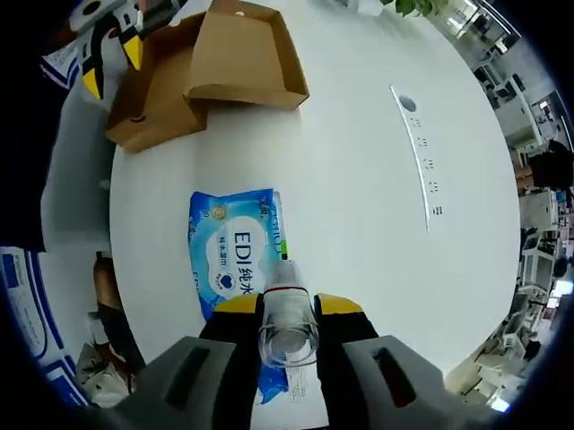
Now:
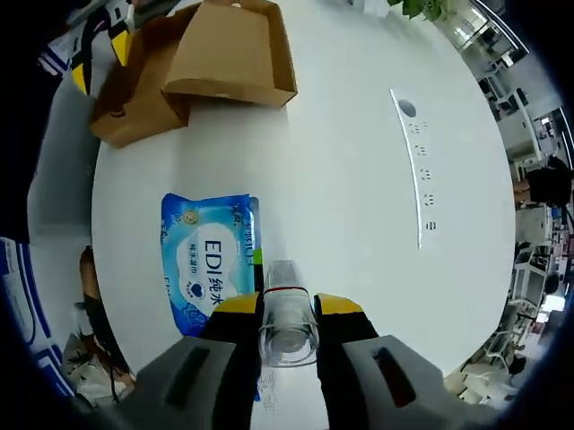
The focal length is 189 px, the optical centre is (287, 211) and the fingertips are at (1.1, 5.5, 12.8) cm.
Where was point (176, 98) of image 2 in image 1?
[196, 102]
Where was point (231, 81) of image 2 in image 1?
[248, 86]
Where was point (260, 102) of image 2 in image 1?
[273, 104]
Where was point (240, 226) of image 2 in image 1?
[268, 217]
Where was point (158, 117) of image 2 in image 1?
[175, 122]
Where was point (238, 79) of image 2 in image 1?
[252, 83]
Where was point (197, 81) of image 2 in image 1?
[218, 86]
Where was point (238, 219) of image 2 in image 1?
[265, 211]
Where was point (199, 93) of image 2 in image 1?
[216, 98]
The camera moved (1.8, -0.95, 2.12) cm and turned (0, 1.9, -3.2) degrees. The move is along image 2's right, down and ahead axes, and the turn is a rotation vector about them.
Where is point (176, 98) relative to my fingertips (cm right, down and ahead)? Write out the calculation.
In image 1: (196, 102)
Lens distortion: too large to triangulate
Depth by eye ~ 18.0 cm
Right of the camera ~ -14.4 cm
Down from the camera ~ -14.7 cm
From the fingertips = (right, down, depth) - fingertips = (-14.4, -14.7, 18.0) - (1.1, 5.5, 12.8) = (-15.5, -20.2, 5.2) cm
Between the fingers? no
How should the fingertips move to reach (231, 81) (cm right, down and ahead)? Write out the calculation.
In image 1: (248, 86)
Lens distortion: too large to triangulate
Depth by eye ~ 15.6 cm
Right of the camera ~ -5.8 cm
Down from the camera ~ -13.5 cm
From the fingertips = (right, down, depth) - fingertips = (-5.8, -13.5, 15.6) - (1.1, 5.5, 12.8) = (-6.9, -19.0, 2.8) cm
Between the fingers? no
